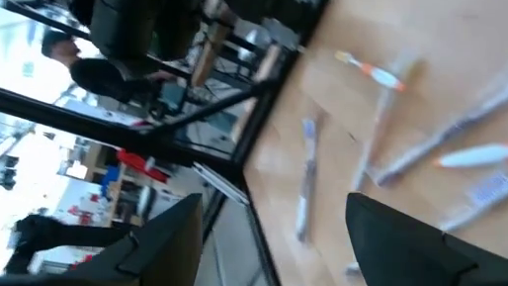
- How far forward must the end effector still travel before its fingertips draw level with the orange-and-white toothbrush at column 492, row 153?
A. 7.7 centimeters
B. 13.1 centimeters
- B
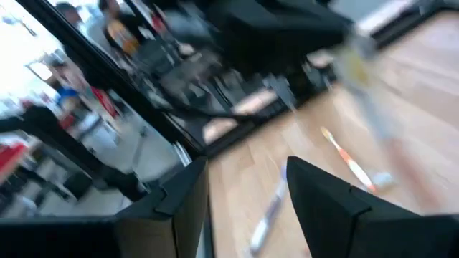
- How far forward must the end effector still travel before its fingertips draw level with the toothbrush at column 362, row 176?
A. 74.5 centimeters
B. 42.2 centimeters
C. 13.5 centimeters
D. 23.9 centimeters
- D
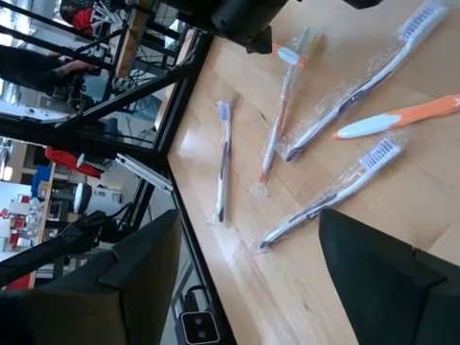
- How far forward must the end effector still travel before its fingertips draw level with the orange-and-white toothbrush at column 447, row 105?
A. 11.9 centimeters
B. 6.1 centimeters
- A
